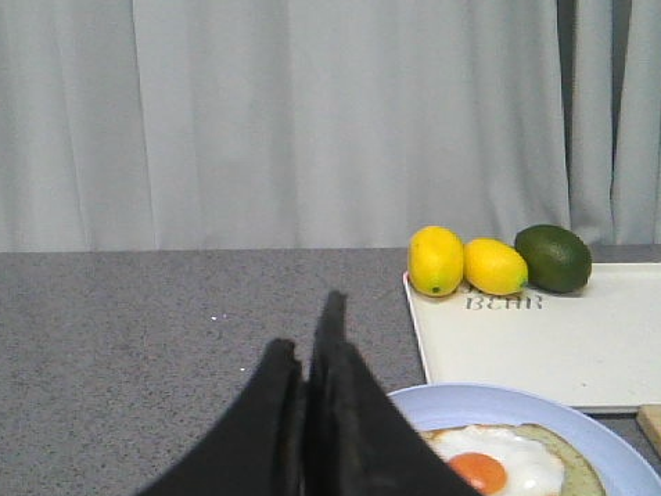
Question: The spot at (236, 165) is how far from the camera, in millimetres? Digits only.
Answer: 826

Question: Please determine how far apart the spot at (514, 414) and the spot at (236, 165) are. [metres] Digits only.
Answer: 0.456

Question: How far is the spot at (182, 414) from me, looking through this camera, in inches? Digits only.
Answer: 22.2

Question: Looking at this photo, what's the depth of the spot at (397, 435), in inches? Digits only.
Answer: 3.4

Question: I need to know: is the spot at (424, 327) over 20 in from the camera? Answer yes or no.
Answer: yes

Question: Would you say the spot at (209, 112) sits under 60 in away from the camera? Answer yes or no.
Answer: yes

